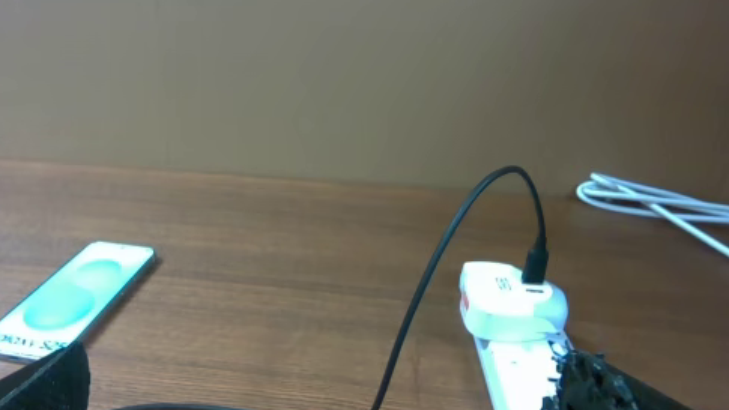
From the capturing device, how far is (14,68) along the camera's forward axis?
0.557 metres

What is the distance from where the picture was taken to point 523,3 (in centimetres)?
54.3

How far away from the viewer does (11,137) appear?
59.6 centimetres

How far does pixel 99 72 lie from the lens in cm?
56.3

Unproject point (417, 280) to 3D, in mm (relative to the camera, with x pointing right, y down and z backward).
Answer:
(47, 68, -449)

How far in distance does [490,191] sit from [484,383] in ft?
1.105

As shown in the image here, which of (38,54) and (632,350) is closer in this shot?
(632,350)

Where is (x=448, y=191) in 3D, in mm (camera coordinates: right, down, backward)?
(106, -17, -631)

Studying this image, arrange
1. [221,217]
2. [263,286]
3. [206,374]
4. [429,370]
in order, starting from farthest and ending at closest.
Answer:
[221,217] → [263,286] → [429,370] → [206,374]

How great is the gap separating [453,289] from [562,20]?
0.331m

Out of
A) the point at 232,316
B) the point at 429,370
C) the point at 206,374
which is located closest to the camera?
the point at 206,374

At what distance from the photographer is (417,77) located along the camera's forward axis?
577 millimetres

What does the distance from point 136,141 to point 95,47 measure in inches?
4.82

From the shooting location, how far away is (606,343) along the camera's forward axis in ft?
1.303

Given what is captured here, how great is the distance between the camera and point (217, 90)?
57.7 cm

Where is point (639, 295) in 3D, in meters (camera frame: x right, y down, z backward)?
(0.248, 0.081, -0.462)

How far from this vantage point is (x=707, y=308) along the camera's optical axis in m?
0.453

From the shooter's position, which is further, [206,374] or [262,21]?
[262,21]

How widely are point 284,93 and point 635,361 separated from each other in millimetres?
438

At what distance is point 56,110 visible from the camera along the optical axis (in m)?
0.582

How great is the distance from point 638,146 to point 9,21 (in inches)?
30.31

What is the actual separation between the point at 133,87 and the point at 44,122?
0.133 metres

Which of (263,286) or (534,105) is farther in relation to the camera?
(534,105)
